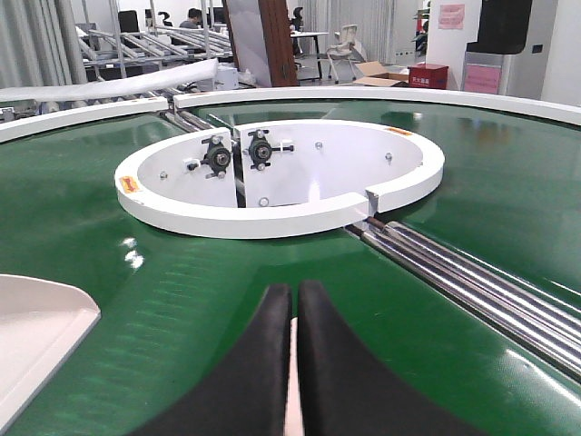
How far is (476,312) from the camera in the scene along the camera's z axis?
0.49 m

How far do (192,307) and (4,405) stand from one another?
0.630ft

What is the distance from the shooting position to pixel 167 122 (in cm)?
136.4

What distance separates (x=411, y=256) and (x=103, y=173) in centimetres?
66.0

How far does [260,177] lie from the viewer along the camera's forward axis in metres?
1.17

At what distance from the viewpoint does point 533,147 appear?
39.93 inches

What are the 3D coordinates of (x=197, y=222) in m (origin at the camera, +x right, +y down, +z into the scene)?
(-0.134, 0.028, 0.648)

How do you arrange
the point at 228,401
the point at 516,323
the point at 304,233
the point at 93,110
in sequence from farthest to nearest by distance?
1. the point at 93,110
2. the point at 304,233
3. the point at 516,323
4. the point at 228,401

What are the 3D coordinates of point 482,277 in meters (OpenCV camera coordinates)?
(0.235, 0.091, 0.550)

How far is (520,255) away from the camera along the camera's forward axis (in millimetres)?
596

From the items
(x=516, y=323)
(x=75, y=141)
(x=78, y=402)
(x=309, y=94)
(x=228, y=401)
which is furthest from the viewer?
(x=309, y=94)

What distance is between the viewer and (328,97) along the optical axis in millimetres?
1618

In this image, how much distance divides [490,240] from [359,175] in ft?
1.67

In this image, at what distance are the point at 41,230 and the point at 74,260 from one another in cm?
13.8

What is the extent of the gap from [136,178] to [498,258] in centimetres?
59.4

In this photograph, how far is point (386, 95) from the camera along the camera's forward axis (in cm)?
157.7

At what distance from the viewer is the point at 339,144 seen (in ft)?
3.74

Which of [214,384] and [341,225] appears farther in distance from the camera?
[341,225]

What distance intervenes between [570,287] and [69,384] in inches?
21.52

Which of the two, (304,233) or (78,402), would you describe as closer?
(78,402)

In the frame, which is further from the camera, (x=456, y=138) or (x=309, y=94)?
(x=309, y=94)

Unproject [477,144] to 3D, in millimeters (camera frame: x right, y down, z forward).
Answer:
(435, -136, 1044)

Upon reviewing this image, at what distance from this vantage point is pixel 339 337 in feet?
0.30
